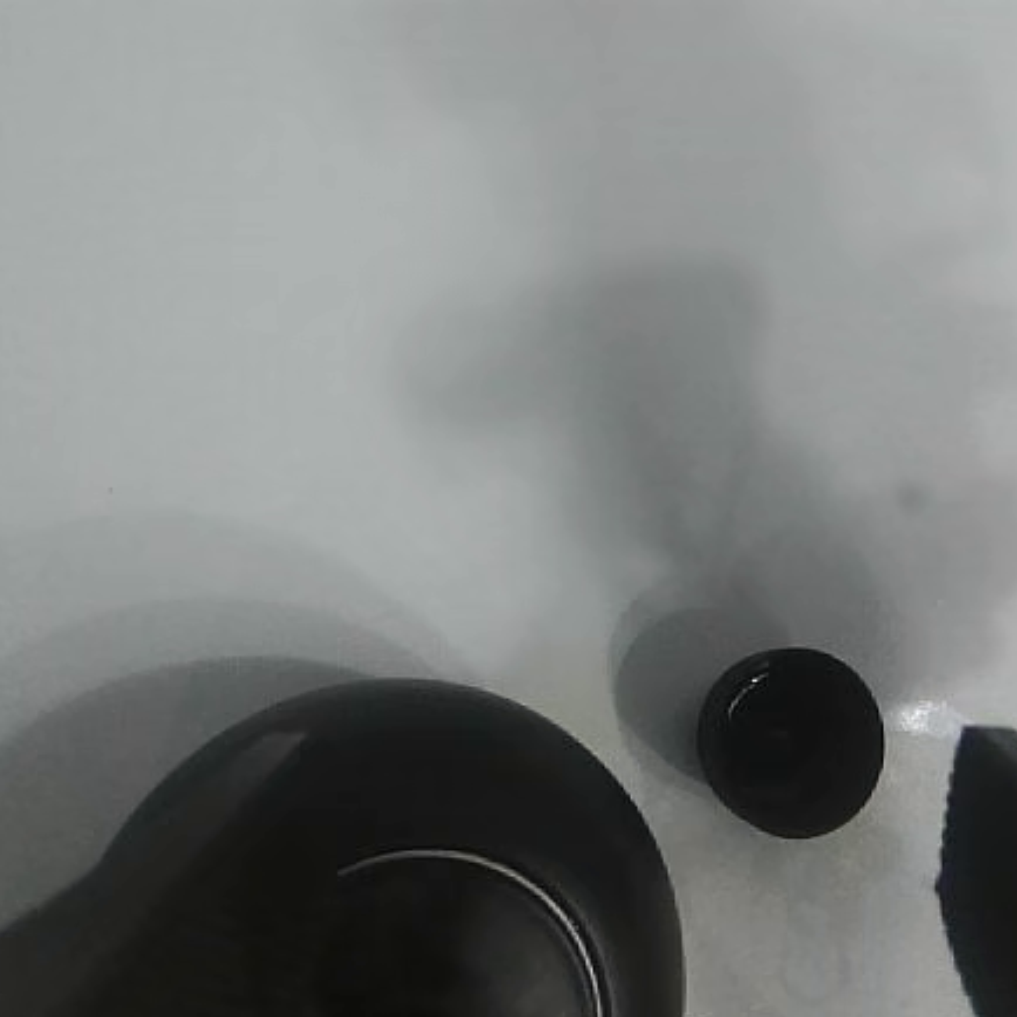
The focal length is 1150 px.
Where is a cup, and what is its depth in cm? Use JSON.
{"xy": [793, 741], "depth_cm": 34.9}
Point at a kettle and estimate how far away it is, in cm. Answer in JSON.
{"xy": [425, 891], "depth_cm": 24.2}
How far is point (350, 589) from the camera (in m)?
0.34
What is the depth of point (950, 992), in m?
0.38
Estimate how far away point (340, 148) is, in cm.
34.8
